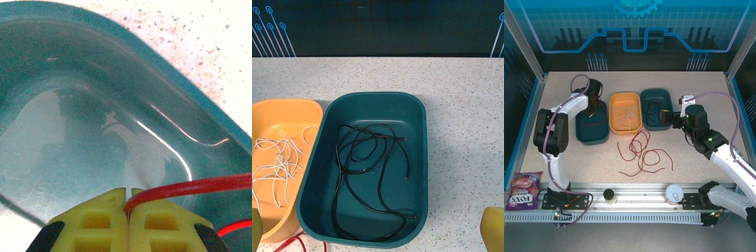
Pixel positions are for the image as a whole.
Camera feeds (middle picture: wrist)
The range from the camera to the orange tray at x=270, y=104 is 41.6cm.
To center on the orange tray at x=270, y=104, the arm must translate left.
